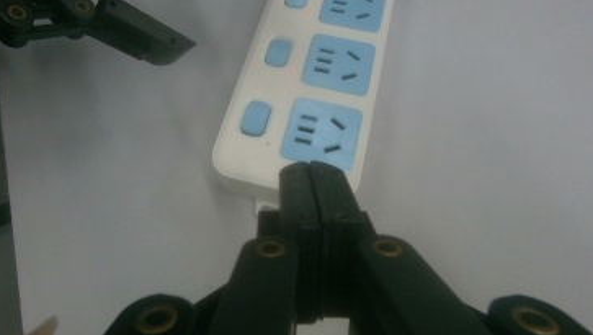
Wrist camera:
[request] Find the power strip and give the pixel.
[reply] (x=316, y=69)
